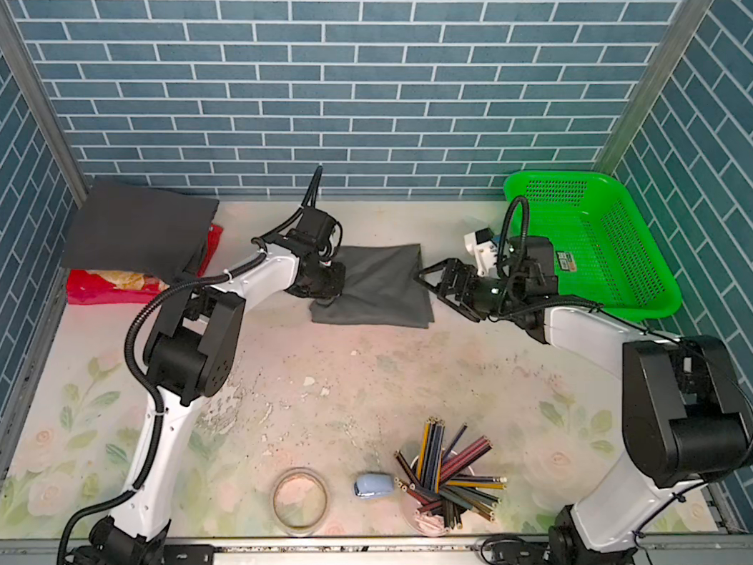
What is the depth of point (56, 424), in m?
0.902
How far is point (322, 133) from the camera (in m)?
1.131
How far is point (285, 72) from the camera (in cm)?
101.6
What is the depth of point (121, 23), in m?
0.943
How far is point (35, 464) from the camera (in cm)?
85.5
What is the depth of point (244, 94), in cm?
105.5
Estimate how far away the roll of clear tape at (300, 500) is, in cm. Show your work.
Edges: (271, 500), (330, 500)
Actual size ≈ 9.1 cm
Apparent size = 330 - 271 = 59 px
Focal length ≈ 530 px
Depth = focal length · actual size / apparent size = 530 · 9.1 / 59 = 81.7 cm
